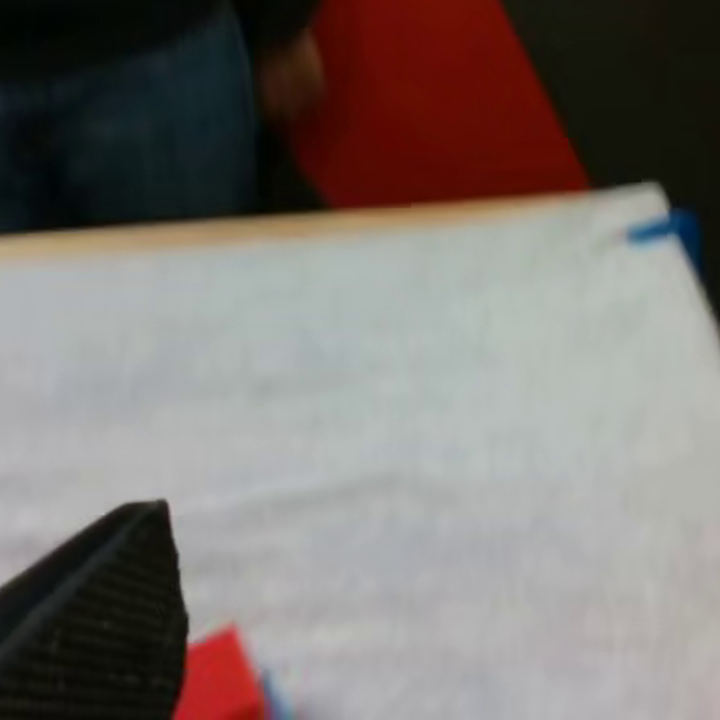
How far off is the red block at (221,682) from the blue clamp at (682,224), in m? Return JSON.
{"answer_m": 0.489}
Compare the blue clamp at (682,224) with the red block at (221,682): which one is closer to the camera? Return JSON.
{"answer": "red block"}
